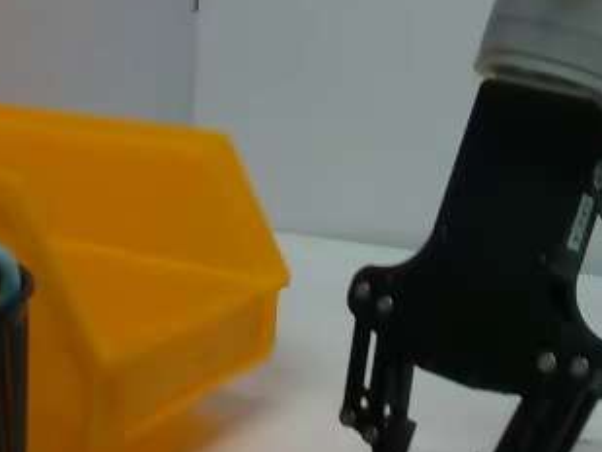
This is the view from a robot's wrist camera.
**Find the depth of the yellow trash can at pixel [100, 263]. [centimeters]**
54.6

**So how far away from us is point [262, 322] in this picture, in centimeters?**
50.4

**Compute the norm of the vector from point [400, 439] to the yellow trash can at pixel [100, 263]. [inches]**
8.2

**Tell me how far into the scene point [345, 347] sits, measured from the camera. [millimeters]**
619

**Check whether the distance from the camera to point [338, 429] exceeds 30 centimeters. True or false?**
true

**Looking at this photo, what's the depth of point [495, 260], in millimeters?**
347

